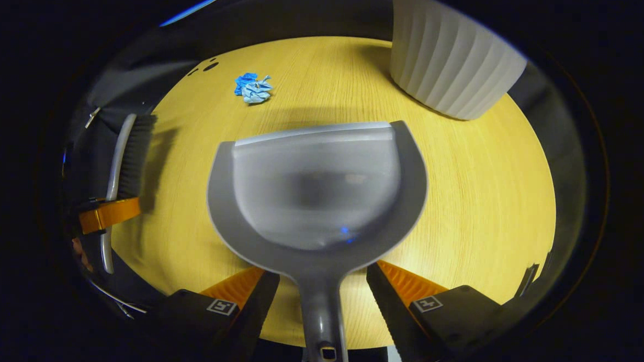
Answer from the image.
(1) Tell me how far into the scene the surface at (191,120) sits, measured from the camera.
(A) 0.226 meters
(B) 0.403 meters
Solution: (A) 0.226 meters
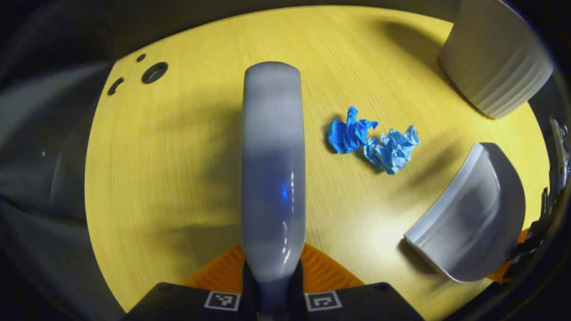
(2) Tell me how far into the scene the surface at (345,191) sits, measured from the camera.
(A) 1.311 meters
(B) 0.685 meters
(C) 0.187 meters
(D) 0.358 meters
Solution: (C) 0.187 meters
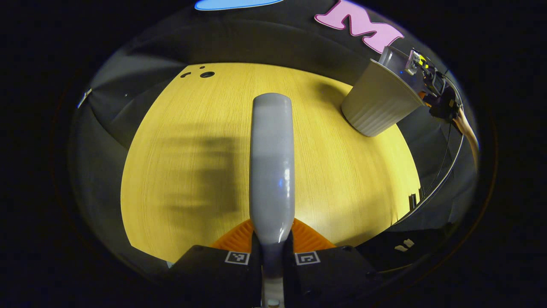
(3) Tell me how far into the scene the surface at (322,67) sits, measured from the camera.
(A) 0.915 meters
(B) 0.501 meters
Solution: (B) 0.501 meters
